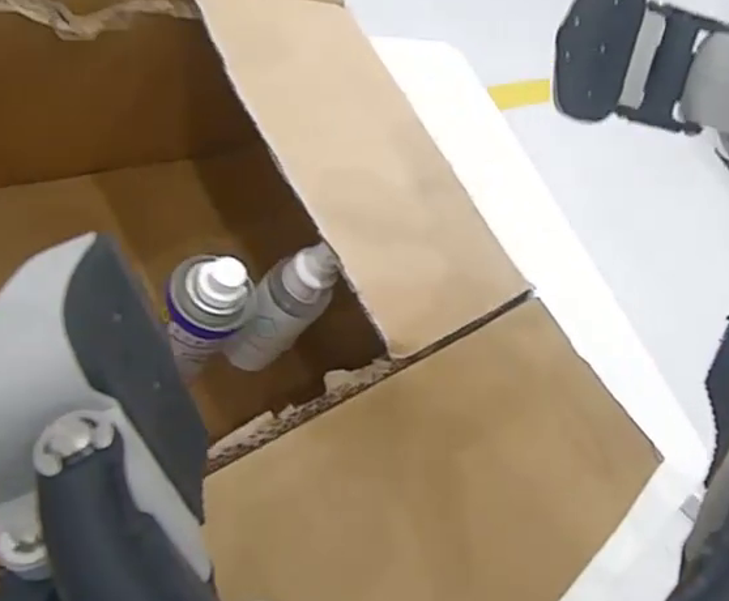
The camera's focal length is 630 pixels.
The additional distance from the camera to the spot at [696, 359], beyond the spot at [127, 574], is 179.8 centimeters.
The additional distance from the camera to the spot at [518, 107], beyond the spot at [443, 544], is 172.9 centimeters.
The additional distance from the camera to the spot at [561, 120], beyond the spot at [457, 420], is 180.6 centimeters.
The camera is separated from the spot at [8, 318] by 9.1 centimeters.
